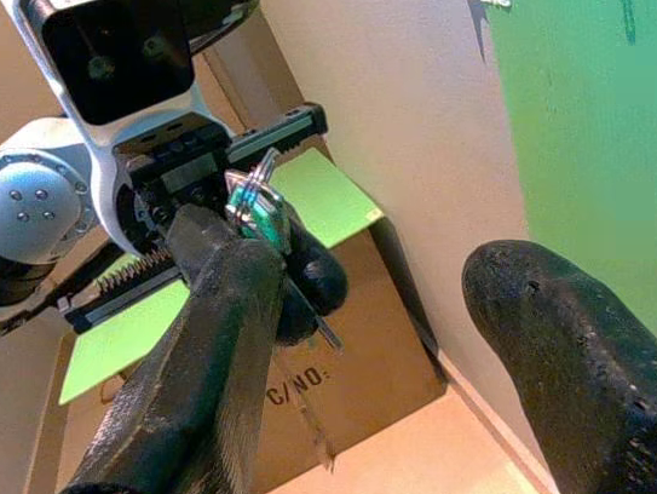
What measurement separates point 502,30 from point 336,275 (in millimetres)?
233

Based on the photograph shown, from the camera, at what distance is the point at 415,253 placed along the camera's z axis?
80.7 cm

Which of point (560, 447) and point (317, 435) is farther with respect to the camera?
point (317, 435)

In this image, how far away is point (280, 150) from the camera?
0.196 m

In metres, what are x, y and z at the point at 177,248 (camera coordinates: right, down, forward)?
(-0.045, 0.001, 0.146)

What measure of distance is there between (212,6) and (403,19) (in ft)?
0.961

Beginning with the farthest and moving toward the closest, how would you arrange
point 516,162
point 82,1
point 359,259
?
point 359,259 > point 516,162 > point 82,1

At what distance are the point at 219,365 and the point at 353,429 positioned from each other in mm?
1026

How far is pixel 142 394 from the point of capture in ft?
0.203

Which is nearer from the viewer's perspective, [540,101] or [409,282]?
[540,101]

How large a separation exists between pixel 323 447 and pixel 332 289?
0.965m

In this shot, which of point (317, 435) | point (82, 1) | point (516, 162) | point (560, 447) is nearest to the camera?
point (560, 447)

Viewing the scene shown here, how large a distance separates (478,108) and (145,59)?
283 millimetres

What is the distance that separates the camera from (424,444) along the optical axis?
0.980 meters

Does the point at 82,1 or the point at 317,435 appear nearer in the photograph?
the point at 82,1

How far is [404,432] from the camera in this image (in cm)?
101.9

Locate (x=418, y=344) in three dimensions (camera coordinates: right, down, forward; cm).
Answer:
(17.7, 19.4, 96.3)

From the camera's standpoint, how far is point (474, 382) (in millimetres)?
888

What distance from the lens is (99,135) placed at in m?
0.173

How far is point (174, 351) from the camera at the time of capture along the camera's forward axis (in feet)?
0.217

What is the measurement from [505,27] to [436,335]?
78.2 cm

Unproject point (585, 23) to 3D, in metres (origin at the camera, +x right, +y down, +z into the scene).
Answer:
(0.124, -0.108, 0.228)

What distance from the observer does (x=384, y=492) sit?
3.107 feet
